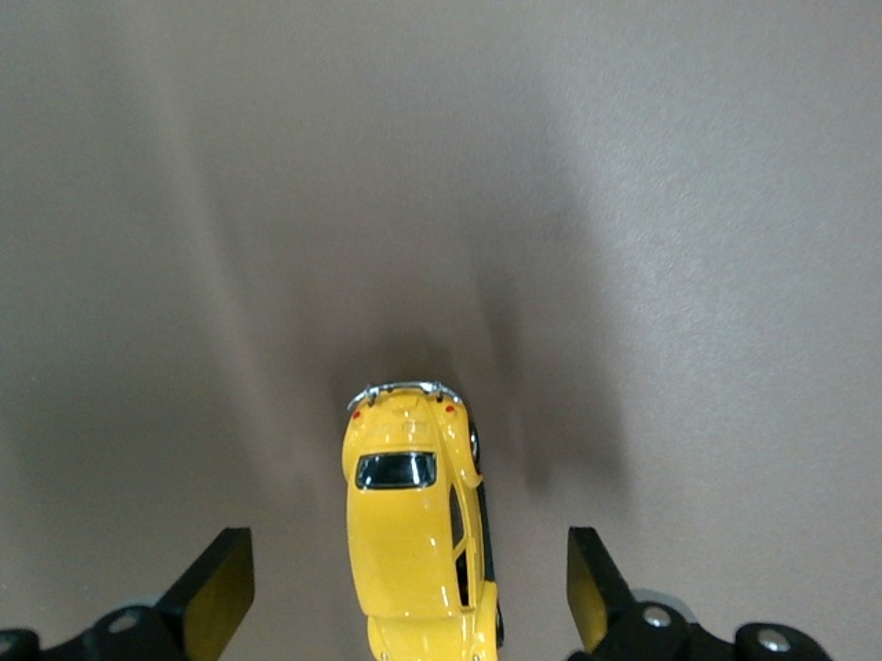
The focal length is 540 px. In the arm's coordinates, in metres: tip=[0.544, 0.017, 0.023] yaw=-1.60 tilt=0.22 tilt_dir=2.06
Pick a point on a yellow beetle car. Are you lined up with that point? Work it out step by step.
Yellow beetle car: at (414, 544)
Going straight down, the gripper lands at: (412, 536)
Offset right in the image ~ 0.000 m
Offset up in the image ~ -0.003 m
Image right, in the arm's axes = (cos(yaw), sin(yaw)) = (cos(-1.60), sin(-1.60)) = (-0.029, -1.000)
Image up, in the arm's axes = (-sin(yaw), cos(yaw)) = (1.000, -0.029)
Move = offset right * image right + offset up * image up = 0.000 * (-0.029, -1.000) + (-0.003) * (1.000, -0.029) = (-0.003, 0.000) m
Goal = tip + move = (0.544, 0.017) + (-0.003, 0.000) = (0.541, 0.017) m
Length of the move = sqrt((-0.003)**2 + 0.000**2) = 0.003 m
Lined up (within 0.02 m)? 0.003 < 0.02, so yes
